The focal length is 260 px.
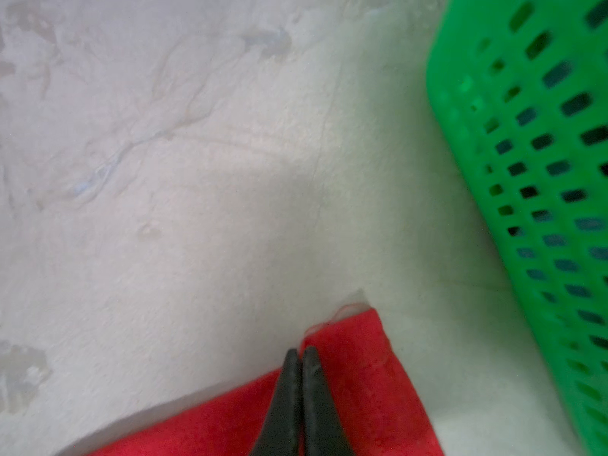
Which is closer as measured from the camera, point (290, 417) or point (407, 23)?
point (290, 417)

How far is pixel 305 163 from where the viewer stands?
112 millimetres

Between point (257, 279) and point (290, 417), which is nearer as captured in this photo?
point (290, 417)

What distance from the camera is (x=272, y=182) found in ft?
0.362

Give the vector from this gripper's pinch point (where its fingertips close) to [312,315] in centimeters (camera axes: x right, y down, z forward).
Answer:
(0.6, -1.6, 1.0)

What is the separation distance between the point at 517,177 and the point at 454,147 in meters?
0.031

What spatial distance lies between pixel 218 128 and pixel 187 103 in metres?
0.018

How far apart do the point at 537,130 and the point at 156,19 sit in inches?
6.06

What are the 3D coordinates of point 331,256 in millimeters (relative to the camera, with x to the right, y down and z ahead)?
(11, 11, 108)

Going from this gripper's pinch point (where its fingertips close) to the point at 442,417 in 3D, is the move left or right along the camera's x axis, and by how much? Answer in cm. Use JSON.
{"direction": "right", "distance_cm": 5.8}

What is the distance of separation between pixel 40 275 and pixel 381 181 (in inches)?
5.67

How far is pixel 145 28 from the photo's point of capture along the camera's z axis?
0.376 ft

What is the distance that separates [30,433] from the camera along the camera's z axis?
92 mm

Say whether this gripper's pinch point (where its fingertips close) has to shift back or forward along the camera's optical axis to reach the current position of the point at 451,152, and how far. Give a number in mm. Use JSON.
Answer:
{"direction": "forward", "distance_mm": 22}

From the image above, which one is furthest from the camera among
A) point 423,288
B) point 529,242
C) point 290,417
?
point 423,288

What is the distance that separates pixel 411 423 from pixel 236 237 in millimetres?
96

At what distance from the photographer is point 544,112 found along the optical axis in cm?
6.7

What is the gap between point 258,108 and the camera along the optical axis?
114mm

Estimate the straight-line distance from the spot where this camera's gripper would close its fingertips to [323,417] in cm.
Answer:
3.1

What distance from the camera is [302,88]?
11.7 cm

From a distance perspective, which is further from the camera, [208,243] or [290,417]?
[208,243]

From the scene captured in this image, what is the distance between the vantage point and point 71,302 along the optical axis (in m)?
0.098

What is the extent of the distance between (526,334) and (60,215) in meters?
0.198

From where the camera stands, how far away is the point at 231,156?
110mm

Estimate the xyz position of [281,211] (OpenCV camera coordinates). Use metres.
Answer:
(-0.010, -0.007, 0.109)

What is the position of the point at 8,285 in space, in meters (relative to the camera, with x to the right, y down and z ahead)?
(-0.115, 0.021, 0.097)

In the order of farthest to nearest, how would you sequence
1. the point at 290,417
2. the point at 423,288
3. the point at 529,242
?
the point at 423,288
the point at 529,242
the point at 290,417
